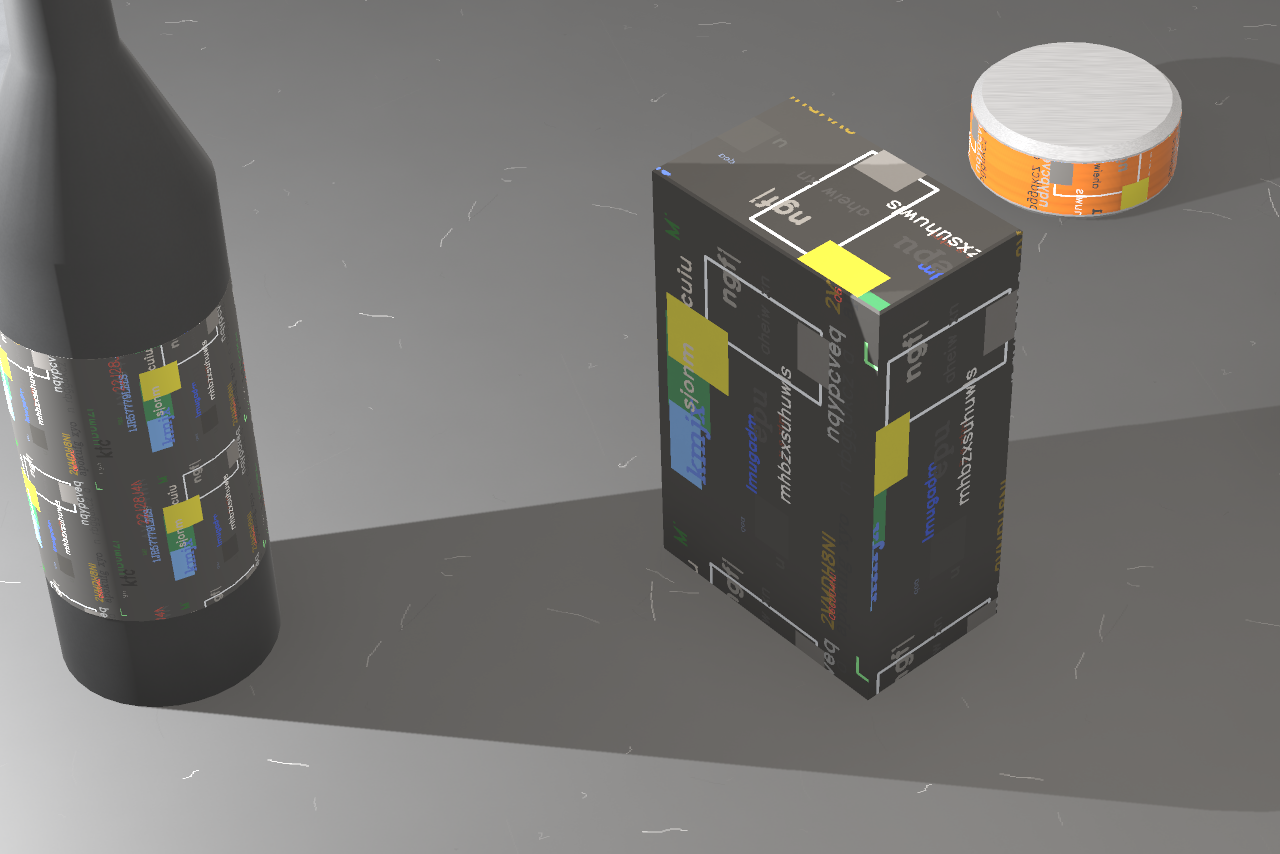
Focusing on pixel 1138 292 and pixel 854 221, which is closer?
pixel 854 221

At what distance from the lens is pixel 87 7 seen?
84.2 centimetres

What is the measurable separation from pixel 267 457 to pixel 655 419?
0.145 meters

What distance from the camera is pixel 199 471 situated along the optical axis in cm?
93.2

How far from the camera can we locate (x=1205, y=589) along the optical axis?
101.6 cm

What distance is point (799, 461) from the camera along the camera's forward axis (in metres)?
0.945

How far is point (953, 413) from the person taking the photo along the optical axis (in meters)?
0.928

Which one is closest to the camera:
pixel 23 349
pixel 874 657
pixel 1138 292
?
pixel 23 349

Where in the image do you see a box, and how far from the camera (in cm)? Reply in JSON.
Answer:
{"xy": [834, 389], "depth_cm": 91.0}

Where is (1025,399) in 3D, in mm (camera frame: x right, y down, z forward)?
(144, -10, 1098)

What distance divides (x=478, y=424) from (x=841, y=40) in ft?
0.978

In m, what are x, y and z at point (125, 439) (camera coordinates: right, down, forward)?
(-0.160, 0.004, 0.911)

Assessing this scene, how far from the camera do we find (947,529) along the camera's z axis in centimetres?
96.0

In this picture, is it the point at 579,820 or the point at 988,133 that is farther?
the point at 988,133

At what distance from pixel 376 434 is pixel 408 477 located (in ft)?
0.093

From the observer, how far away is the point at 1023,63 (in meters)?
1.209

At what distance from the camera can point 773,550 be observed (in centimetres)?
98.2

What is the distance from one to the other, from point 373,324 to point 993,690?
0.304 meters
